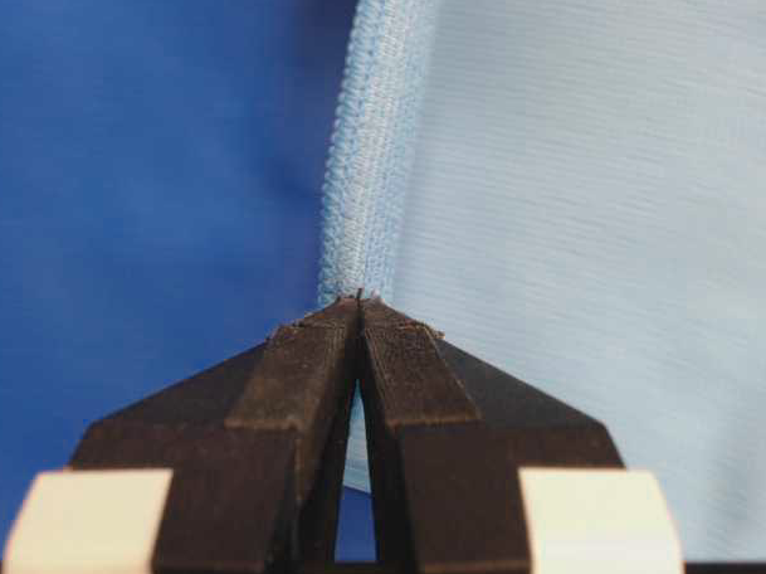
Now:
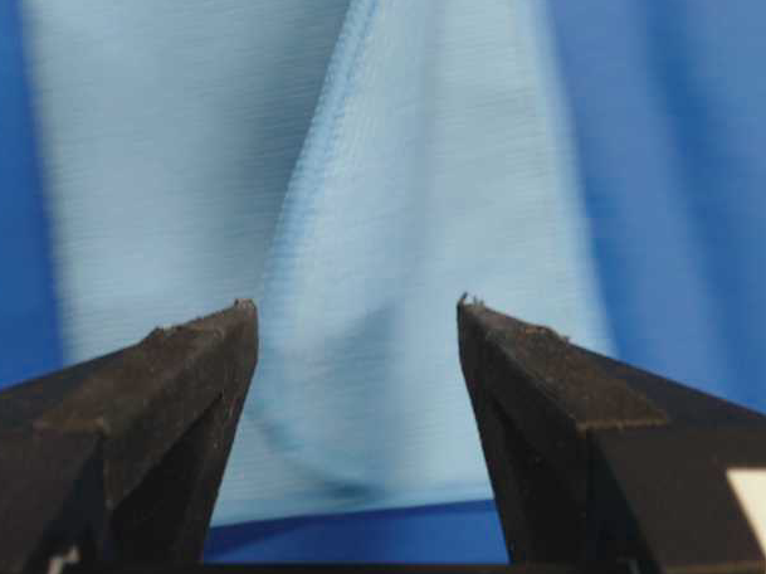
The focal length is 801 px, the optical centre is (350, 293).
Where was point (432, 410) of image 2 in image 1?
out of view
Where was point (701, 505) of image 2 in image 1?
on the gripper
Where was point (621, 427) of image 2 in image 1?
on the gripper
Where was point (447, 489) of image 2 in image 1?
out of view
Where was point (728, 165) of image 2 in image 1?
out of view
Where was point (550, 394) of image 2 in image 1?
on the gripper
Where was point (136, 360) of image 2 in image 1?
on the gripper
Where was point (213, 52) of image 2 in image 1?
out of view
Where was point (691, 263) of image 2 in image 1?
out of view
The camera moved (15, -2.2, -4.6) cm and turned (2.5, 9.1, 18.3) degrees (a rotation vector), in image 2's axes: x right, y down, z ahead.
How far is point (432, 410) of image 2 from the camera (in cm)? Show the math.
Same point in image 1: out of view, so can't triangulate
Depth by eye ≈ 20.3 cm
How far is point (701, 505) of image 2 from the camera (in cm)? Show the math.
Same point in image 1: it moves with the camera, so can't triangulate
Depth by eye ≈ 7.2 cm
